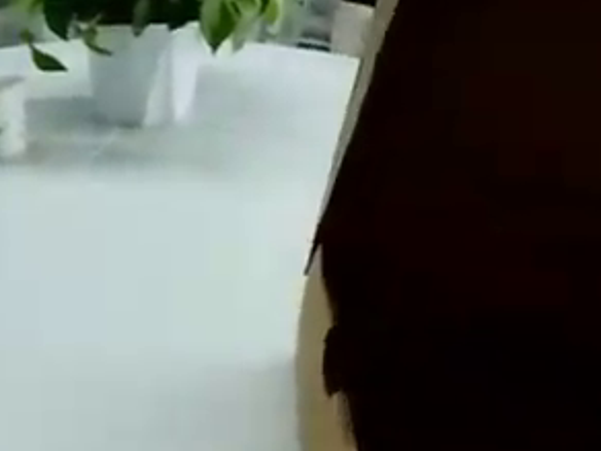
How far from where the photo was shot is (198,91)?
64.0 cm

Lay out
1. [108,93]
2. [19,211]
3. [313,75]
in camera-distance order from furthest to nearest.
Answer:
[313,75], [108,93], [19,211]

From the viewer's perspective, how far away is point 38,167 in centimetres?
40.9

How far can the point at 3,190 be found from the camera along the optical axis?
36.8 cm

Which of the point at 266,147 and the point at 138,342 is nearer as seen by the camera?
the point at 138,342

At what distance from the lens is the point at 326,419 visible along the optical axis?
5.72 inches

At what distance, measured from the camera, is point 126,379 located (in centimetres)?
22.3

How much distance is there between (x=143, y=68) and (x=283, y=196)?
0.237m

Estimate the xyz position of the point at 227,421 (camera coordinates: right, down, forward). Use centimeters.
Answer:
(-4.1, 10.1, 21.2)

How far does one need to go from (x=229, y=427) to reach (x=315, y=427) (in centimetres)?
6.7

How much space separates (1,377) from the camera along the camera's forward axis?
208mm

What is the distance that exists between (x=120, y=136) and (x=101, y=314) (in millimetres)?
284

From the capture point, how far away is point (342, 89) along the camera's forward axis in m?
0.748

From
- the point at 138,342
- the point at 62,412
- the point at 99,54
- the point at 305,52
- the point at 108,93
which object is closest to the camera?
the point at 62,412

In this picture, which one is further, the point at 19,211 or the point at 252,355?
the point at 19,211

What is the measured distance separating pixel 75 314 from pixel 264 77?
0.590 meters

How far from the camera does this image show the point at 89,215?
1.139 feet

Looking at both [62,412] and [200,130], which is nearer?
[62,412]

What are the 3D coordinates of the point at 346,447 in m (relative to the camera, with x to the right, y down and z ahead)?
(0.013, 0.064, 0.114)

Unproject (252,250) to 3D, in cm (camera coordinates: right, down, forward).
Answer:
(-3.7, 1.8, 33.4)

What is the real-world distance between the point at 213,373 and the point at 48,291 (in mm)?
140

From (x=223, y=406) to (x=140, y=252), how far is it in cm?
14.7

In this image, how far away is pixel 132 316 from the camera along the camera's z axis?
10.38 inches
